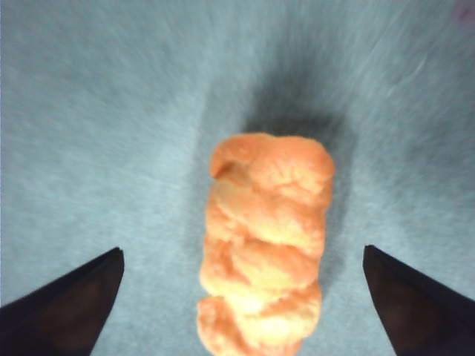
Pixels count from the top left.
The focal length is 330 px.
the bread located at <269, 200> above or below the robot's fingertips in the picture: above
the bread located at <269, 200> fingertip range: 3 cm
